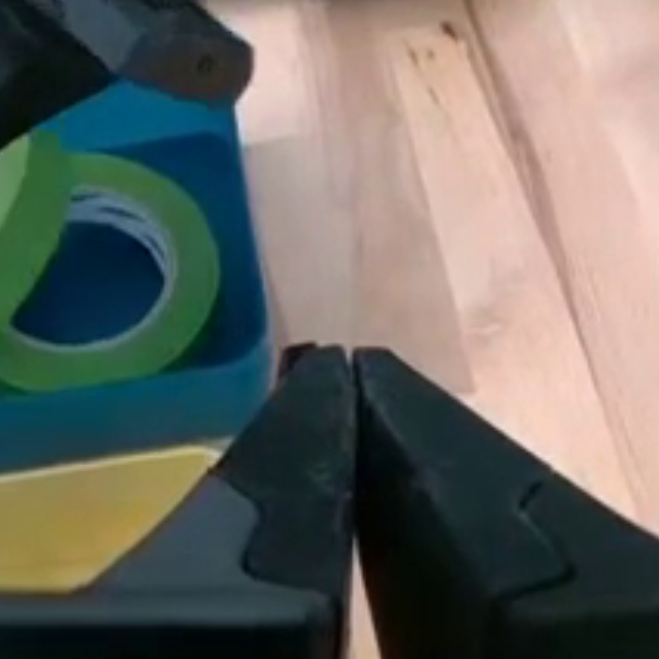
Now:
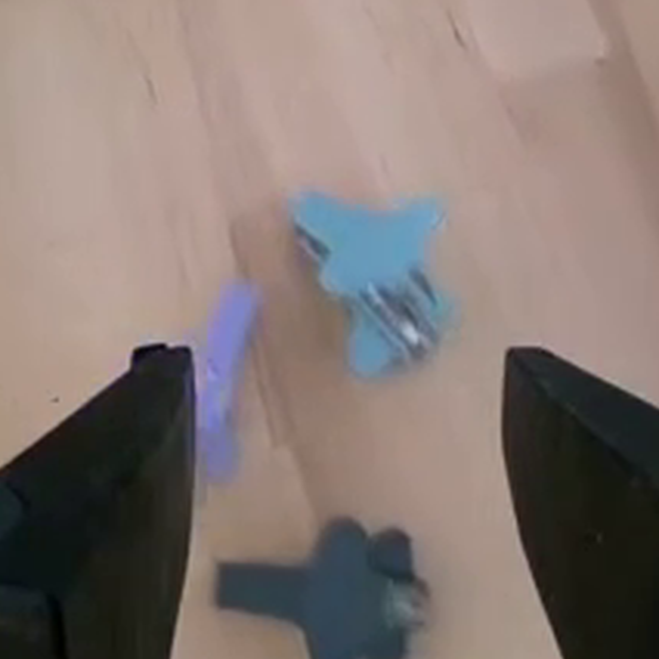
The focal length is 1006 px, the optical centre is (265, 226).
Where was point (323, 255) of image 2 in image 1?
out of view
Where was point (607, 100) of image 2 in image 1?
out of view
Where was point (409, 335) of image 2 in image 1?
out of view
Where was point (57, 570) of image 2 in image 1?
on the gripper
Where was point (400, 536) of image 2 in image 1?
out of view
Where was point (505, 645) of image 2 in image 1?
out of view
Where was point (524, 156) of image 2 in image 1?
out of view
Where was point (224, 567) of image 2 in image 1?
out of view
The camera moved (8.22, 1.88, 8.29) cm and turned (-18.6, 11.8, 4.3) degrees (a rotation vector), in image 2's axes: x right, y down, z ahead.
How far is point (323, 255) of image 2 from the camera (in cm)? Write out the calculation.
In image 1: out of view, so can't triangulate
Depth ≈ 27.3 cm
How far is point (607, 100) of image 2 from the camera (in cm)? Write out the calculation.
In image 1: out of view, so can't triangulate
Depth ≈ 31.8 cm
